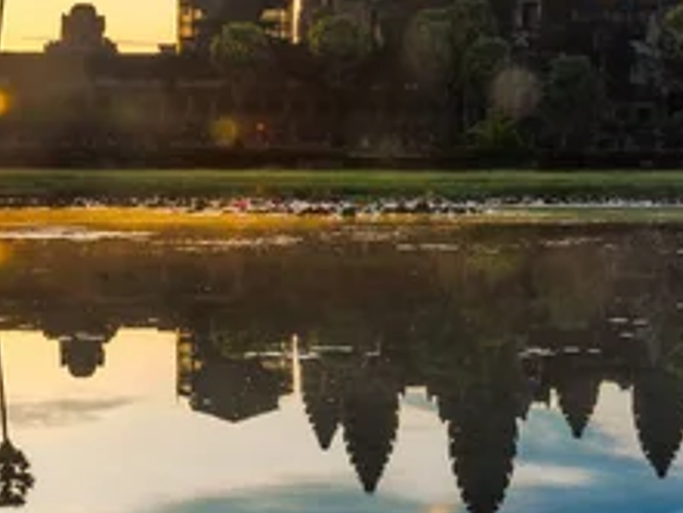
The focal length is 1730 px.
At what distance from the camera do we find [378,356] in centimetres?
1813

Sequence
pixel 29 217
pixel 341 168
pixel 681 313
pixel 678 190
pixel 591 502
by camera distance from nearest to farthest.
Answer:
pixel 591 502 → pixel 681 313 → pixel 29 217 → pixel 678 190 → pixel 341 168

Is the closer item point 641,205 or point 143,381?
point 143,381

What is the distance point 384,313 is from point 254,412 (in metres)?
7.01

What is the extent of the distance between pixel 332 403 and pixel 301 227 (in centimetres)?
2592

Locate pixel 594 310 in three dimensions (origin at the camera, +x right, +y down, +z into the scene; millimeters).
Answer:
(3339, 715, 22672)

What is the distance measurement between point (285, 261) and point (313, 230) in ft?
31.2

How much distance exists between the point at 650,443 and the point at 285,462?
116 inches

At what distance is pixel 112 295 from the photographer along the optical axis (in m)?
25.1

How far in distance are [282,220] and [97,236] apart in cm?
721

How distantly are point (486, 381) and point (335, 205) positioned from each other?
36695 millimetres

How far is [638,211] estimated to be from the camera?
50367 millimetres

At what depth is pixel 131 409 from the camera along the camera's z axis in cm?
1557

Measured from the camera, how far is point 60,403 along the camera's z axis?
15877 mm

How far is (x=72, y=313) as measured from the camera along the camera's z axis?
22726 millimetres

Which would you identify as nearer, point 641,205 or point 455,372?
point 455,372

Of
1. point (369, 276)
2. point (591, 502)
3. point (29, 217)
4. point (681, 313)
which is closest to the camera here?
point (591, 502)

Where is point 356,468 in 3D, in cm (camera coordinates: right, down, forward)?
(12, 156, 1287)

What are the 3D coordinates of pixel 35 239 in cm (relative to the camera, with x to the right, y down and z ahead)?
(-651, -38, 3733)

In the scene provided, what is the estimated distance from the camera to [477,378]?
16875 millimetres

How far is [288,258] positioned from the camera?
31222 millimetres

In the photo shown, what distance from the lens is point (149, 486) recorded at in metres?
12.4
